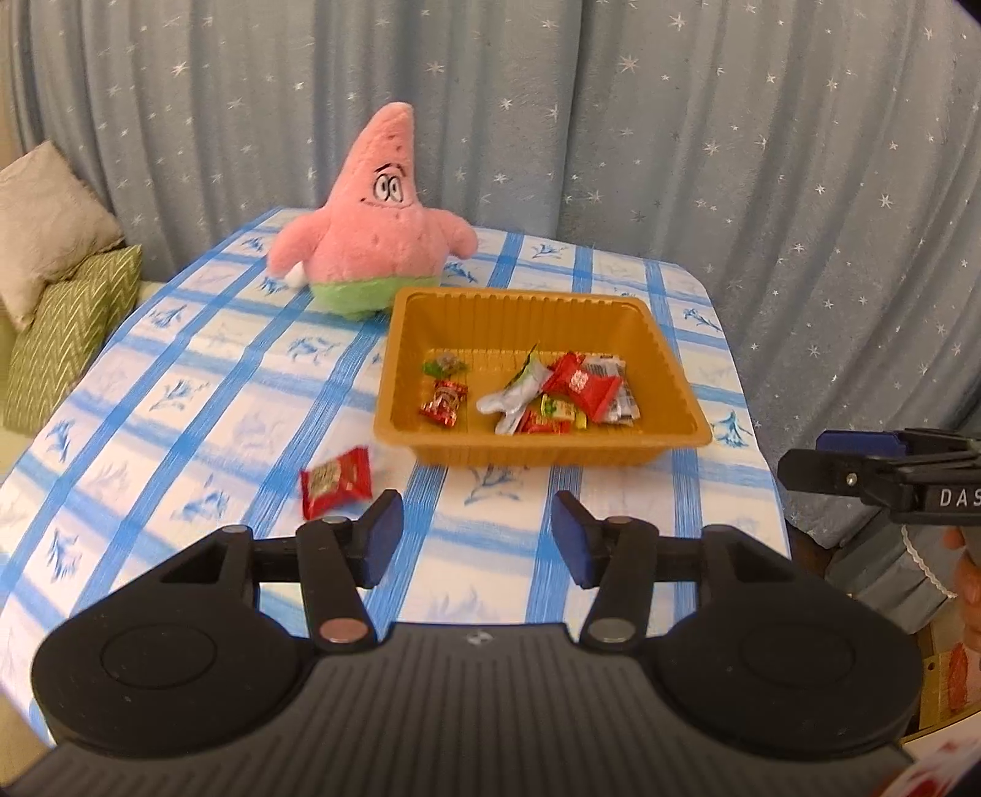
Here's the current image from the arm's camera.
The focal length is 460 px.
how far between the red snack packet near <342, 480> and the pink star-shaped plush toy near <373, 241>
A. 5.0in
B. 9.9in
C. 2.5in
B
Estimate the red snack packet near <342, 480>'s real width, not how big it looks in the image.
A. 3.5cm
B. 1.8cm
A
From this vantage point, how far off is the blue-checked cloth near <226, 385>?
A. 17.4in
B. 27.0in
A
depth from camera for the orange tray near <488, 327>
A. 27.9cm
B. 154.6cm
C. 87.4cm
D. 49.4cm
D
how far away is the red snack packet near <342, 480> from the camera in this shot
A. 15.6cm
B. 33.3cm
B
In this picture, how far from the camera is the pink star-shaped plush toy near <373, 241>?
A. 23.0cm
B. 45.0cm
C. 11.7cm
B
